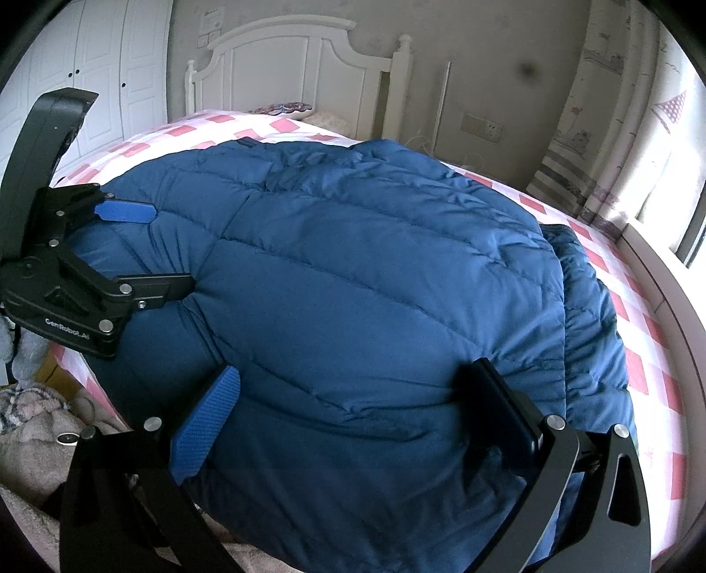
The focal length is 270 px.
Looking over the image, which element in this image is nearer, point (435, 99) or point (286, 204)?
point (286, 204)

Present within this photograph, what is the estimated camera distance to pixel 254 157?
0.238 meters

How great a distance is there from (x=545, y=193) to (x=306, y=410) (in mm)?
1003

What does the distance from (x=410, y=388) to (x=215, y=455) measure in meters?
0.088

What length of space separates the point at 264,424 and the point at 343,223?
11.3cm

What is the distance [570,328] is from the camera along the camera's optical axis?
122 mm

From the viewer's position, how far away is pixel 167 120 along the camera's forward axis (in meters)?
1.572

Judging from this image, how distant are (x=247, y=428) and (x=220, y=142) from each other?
55.1 cm

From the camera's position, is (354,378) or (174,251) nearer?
(354,378)

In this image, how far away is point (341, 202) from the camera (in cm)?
16.8

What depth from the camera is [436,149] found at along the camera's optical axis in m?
1.098

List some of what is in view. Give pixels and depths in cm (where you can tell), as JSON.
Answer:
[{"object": "jacket", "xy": [375, 265], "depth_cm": 13.6}, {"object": "white headboard", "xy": [309, 57]}, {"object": "beige blanket", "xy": [35, 419]}]

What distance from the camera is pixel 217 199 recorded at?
18.8cm

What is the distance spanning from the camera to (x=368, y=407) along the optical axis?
103 mm

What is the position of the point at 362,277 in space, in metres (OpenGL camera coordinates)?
(0.004, 0.007, -0.135)

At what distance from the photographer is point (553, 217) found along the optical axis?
1.309ft

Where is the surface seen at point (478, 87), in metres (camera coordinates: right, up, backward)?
(0.533, 0.877, -0.839)

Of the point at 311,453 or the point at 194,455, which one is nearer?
the point at 194,455
